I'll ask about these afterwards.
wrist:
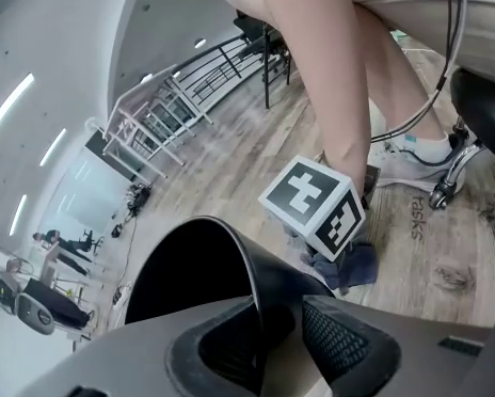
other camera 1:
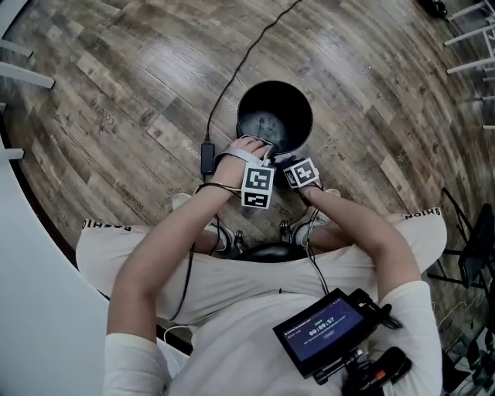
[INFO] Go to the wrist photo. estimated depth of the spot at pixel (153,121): 99.2 inches.
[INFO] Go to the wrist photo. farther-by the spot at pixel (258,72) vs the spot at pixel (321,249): 97.3 inches.
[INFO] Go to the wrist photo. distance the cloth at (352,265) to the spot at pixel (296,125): 26.3 inches.
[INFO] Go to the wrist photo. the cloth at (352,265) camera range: 8.4 inches.
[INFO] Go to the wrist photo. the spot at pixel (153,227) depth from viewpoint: 43.8 inches.
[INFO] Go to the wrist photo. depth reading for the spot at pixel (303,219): 4.9 inches.
